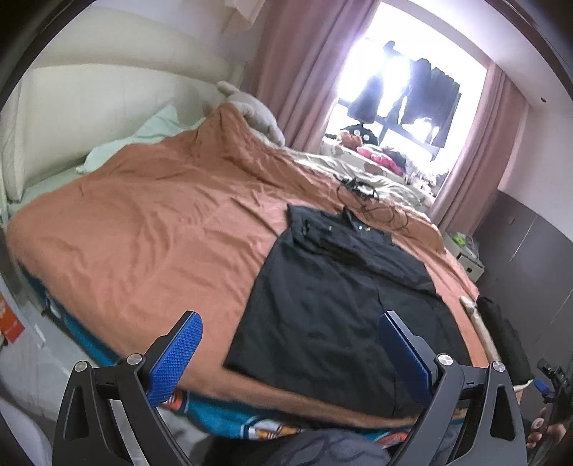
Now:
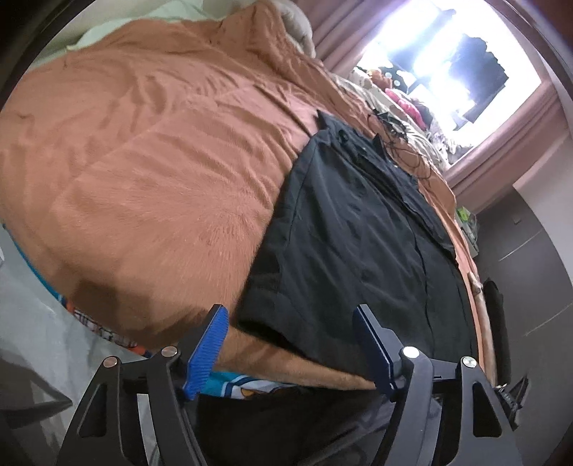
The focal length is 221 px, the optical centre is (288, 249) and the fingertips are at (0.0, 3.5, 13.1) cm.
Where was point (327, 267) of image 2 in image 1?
[279, 334]
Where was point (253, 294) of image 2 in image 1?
[231, 353]
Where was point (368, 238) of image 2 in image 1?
[321, 308]
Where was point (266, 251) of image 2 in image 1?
[239, 331]
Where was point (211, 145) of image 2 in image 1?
[203, 269]
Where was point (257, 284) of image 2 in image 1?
[234, 348]
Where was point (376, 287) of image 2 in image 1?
[323, 341]
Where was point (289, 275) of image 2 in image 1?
[251, 342]
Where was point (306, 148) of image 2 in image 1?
[271, 252]
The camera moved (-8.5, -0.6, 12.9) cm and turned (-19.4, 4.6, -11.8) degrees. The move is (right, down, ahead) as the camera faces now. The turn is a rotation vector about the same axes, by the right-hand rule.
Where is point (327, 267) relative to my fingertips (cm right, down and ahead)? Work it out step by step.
Match in image 1: (279, 334)
Lens distortion: small
Corrected for the turn = (279, 334) rotated by (19.4, -4.6, 11.8) degrees = (253, 251)
Parallax in x = 253 − 327 = -74 px
Pixels from centre = 253 − 288 = -35 px
Depth = (focal length × move right − pixels from centre × move ahead) ÷ parallax = (221 × (-8.5) − (-35) × 12.9) ÷ (-74) = (-1878.5 − (-451.5)) ÷ (-74) = -1427 ÷ (-74) = 19.3 cm
Right of the camera = (x − centre x) × depth ÷ focal length = (327 − 288) × 19.3 ÷ 221 = 3.4 cm
Down from the camera = (y − centre y) × depth ÷ focal length = (267 − 249) × 19.3 ÷ 221 = 1.6 cm
Offset = (right, down, depth) − fingertips = (3.4, 1.6, 19.3) − (0.0, 3.5, 13.1) = (3.4, -1.9, 6.2) cm
Would the fingertips close on that exact spot? no
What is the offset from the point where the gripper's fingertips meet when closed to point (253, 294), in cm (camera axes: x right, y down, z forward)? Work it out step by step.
Match in image 1: (231, 353)
Lens distortion: too large to triangulate
Depth by eye ≈ 14.0 cm
Right of the camera = (x − centre x) × depth ÷ focal length = (253 − 288) × 14.0 ÷ 221 = -2.2 cm
Down from the camera = (y − centre y) × depth ÷ focal length = (294 − 249) × 14.0 ÷ 221 = 2.9 cm
Offset = (right, down, depth) − fingertips = (-2.2, 2.9, 14.0) − (0.0, 3.5, 13.1) = (-2.2, -0.6, 0.9) cm
Would the fingertips close on that exact spot? maybe
